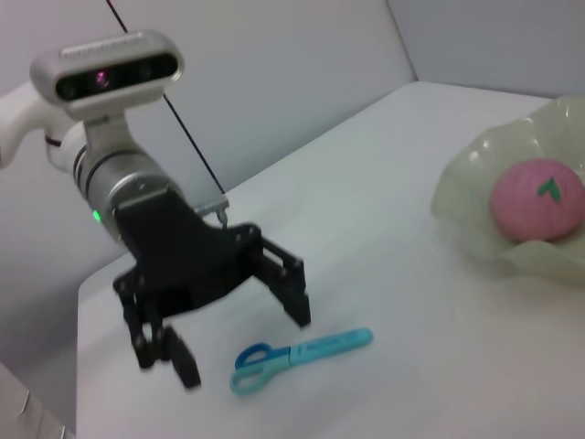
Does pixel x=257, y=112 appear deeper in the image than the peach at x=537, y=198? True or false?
true
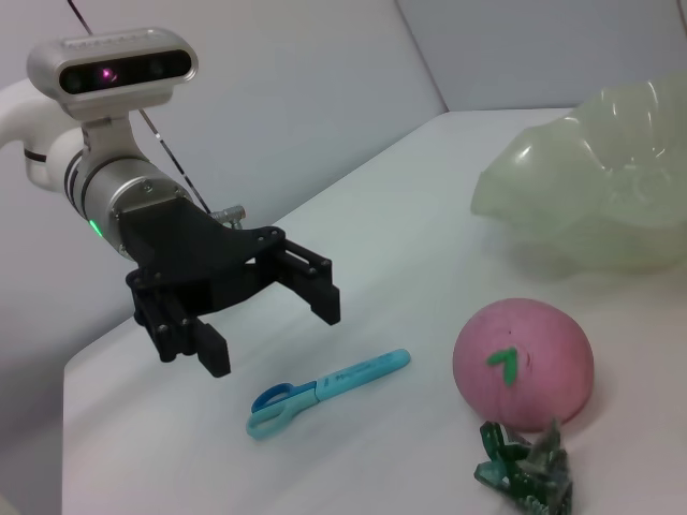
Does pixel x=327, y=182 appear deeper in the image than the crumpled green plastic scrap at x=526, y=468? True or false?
true
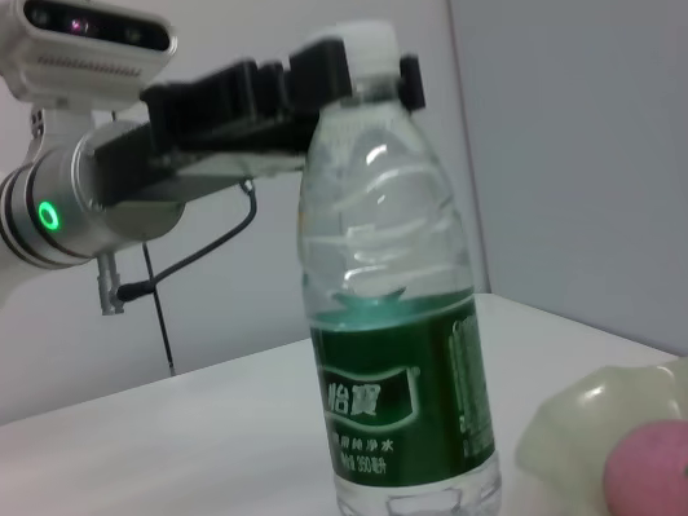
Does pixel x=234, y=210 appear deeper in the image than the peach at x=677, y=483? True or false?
true
